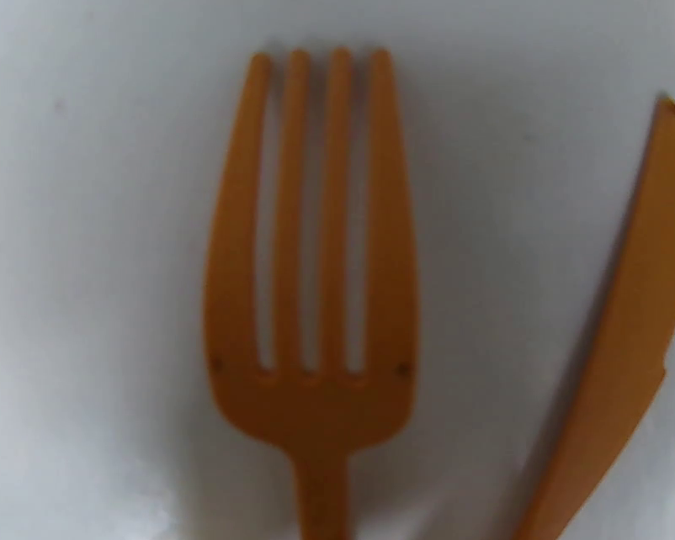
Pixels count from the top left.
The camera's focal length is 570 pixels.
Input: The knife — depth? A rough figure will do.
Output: 69 mm
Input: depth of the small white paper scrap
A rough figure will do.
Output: small white paper scrap not visible
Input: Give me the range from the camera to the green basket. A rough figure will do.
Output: not in view
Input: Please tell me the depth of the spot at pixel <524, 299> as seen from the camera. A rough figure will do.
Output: 71 mm
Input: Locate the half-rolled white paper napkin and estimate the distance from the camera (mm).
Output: half-rolled white paper napkin not visible
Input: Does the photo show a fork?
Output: yes
